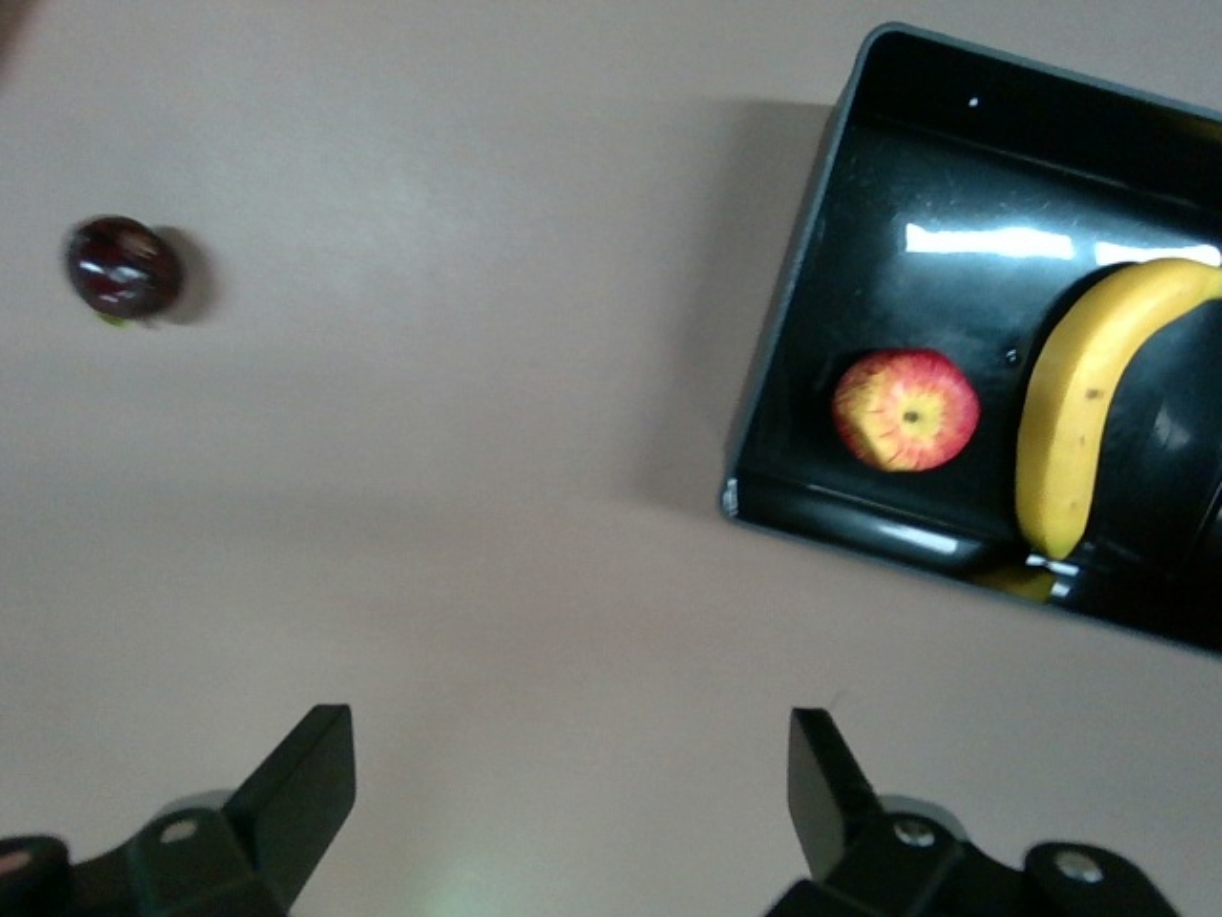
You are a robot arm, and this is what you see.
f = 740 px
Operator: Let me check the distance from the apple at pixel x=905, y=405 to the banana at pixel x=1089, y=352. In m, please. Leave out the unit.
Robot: 0.113
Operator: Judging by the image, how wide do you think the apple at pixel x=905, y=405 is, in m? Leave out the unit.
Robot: 0.075
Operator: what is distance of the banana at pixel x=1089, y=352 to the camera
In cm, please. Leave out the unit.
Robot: 40.7
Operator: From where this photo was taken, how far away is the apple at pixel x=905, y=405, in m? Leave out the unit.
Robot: 0.394
